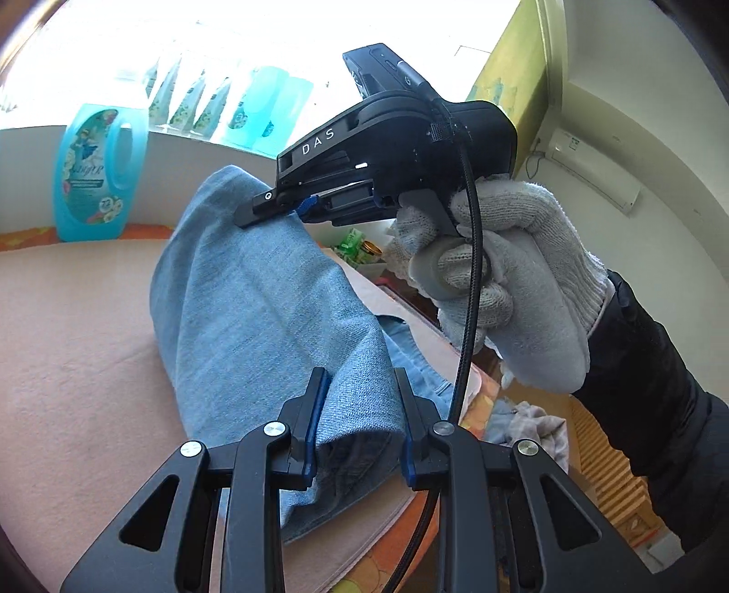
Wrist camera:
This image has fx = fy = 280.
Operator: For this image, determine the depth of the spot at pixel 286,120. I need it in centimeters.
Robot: 60.6 cm.
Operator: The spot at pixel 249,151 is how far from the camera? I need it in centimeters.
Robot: 55.0 cm.
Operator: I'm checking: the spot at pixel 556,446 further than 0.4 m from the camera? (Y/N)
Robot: Y.
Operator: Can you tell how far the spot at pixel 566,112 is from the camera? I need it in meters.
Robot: 1.358 m.
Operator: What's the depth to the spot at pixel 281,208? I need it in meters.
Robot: 0.161 m.
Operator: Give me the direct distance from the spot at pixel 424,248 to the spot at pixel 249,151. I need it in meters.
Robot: 0.597 m.
